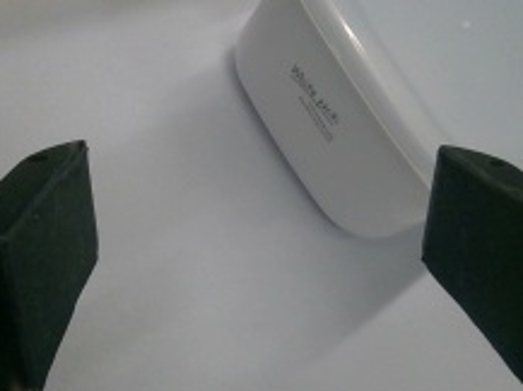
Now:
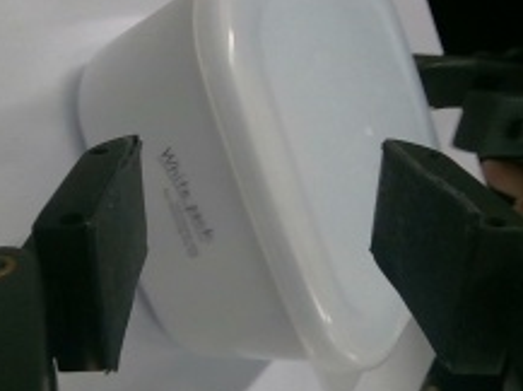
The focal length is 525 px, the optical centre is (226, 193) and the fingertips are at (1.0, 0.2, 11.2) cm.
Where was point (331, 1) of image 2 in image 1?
out of view
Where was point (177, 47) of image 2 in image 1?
[287, 0]
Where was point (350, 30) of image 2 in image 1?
out of view
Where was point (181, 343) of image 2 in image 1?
[348, 228]
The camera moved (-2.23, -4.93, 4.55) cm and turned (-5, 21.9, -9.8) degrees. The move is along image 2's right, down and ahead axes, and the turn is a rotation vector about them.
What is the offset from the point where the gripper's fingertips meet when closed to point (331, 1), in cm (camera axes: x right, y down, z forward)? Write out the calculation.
Match in image 1: out of view, so can't triangulate
Depth by eye ≈ 15.6 cm
Right of the camera = (x - centre x) · depth / focal length = (331 - 226) · 15.6 / 525 = 3.1 cm
Down from the camera = (y - centre y) · depth / focal length = (1 - 193) · 15.6 / 525 = -5.7 cm
From the fingertips = (right, down, depth) - fingertips = (3.1, -5.7, 15.6) - (1.0, 0.2, 11.2) = (2.1, -5.9, 4.4) cm
Would closing now pinch that exact spot? no
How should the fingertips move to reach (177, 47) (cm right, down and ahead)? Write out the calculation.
Match in image 1: (287, 0)
Lens distortion: small
Without the rotation = (287, 0) rotated by (5, -21.9, 9.8) degrees = (121, -62)
Shift in y = -62 - 47 = -109 px
Pixels from centre = -62 - 193 = -255 px
Depth = (focal length · move down - pixels from centre · move ahead) / shift = (525 · (-4.93) - (-255) · 4.55) / (-109) = (-2588.25 - (-1160.25)) / (-109) = -1428 / (-109) = 13.1 cm
Right of the camera = (x - centre x) · depth / focal length = (177 - 226) · 13.1 / 525 = -1.2 cm
Down from the camera = (y - centre y) · depth / focal length = (47 - 193) · 13.1 / 525 = -3.6 cm
From the fingertips = (right, down, depth) - fingertips = (-1.2, -3.6, 13.1) - (1.0, 0.2, 11.2) = (-2.2, -3.8, 1.9) cm
Would closing now pinch that exact spot? no
